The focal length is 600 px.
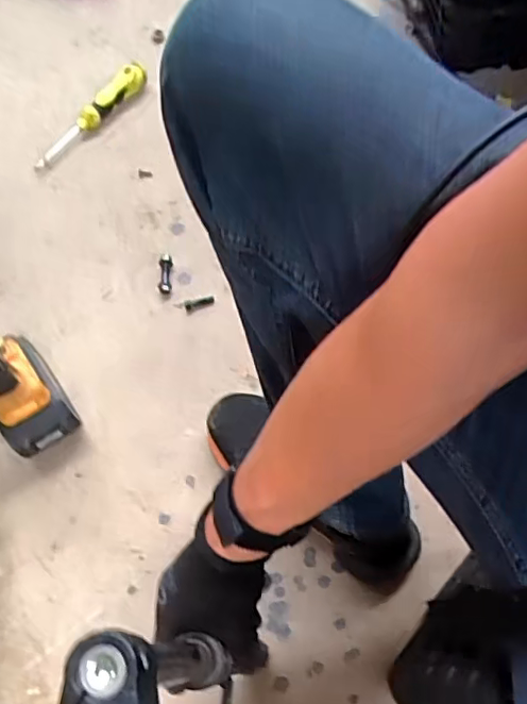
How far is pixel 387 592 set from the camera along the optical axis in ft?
1.965

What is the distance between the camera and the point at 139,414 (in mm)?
713

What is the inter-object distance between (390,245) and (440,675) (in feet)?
1.194

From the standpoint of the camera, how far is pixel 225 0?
1.086ft

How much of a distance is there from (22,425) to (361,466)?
17.99 inches

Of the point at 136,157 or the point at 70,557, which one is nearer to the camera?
the point at 70,557

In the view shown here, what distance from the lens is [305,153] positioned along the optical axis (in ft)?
1.076

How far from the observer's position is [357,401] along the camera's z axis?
285 mm

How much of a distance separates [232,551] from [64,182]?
67.7 cm

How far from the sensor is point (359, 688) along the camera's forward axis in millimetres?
563

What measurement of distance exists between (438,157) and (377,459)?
0.149m

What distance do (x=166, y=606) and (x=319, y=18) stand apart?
0.359 meters

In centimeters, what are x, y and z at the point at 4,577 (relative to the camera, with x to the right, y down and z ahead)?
(-29.3, 25.7, 63.8)

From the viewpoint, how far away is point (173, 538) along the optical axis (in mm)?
647

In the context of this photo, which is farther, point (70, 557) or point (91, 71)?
point (91, 71)

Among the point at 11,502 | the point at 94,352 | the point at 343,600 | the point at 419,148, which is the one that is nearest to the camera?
the point at 419,148

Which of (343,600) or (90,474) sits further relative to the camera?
(90,474)

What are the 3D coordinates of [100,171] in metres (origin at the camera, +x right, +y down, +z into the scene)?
(-0.222, -0.231, 0.890)

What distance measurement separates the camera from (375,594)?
61.1 cm

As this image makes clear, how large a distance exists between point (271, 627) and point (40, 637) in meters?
0.254

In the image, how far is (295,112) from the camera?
32.8cm

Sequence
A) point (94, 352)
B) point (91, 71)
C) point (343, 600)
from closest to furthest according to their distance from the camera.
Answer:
point (343, 600) < point (94, 352) < point (91, 71)

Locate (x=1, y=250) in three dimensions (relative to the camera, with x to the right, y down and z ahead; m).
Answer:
(-0.343, -0.122, 0.834)
